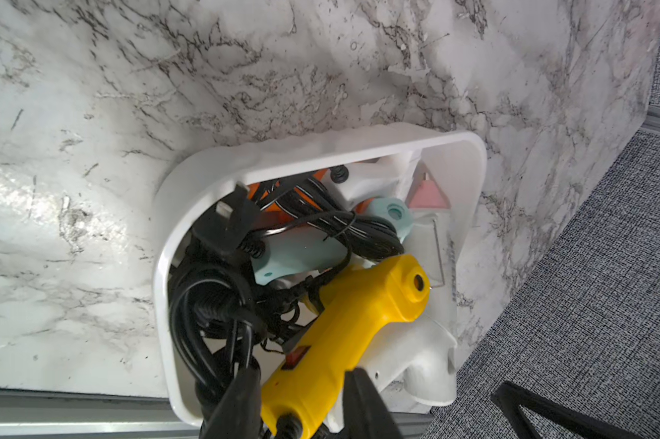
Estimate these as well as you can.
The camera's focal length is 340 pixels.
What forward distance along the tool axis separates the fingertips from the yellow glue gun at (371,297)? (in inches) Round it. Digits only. 3
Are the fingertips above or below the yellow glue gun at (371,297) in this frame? below
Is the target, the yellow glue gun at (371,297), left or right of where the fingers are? right
